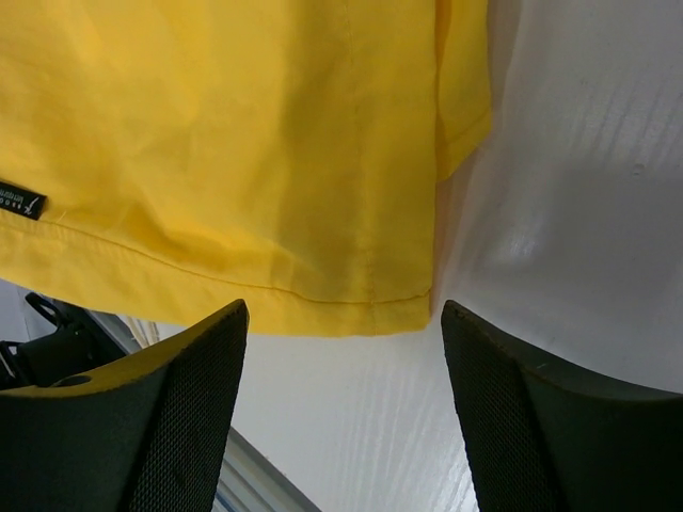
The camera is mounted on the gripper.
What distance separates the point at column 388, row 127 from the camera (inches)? 5.7
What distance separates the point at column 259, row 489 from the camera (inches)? 12.5
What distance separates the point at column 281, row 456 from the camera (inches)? 11.8
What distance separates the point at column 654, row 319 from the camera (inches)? 5.3
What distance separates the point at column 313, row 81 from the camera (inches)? 5.5
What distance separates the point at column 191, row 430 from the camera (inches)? 3.9
